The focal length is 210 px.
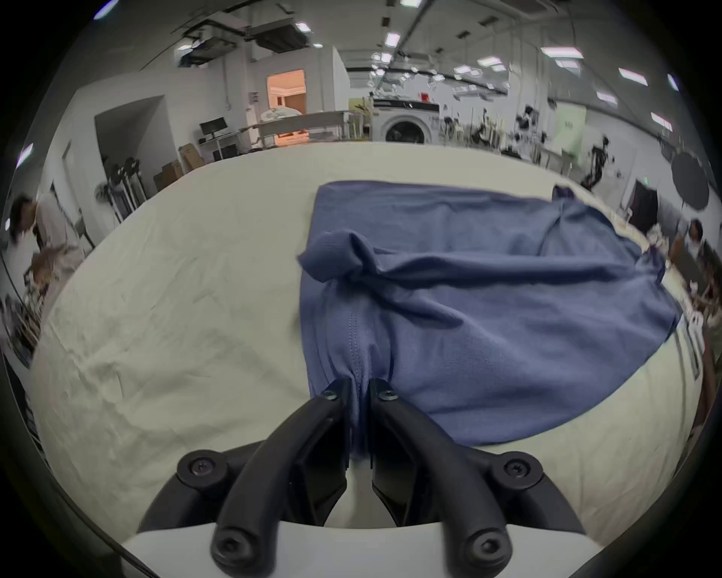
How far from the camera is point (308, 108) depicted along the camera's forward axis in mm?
4650

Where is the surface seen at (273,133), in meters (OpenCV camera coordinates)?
(-0.772, -1.357, 1.445)

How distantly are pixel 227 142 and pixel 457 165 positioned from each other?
251.33 inches

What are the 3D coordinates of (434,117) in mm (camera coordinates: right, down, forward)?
(623, -1466, 1371)

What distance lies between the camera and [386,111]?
136.7 cm

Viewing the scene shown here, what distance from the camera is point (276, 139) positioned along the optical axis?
5.105 meters

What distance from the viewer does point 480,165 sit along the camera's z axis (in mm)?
500

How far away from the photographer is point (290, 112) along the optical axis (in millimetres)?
1468

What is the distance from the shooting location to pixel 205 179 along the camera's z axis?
49.9 cm

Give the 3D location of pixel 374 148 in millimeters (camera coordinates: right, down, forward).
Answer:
(40, -449, 589)

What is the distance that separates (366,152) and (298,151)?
0.254m

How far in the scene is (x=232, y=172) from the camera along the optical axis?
0.494 m

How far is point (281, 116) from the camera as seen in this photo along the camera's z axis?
1.458 meters

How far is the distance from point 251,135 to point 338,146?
6.209 metres

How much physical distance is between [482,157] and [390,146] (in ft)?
1.117

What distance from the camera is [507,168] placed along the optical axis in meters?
0.532

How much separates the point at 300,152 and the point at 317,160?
0.583 ft

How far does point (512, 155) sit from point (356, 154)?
4.831m
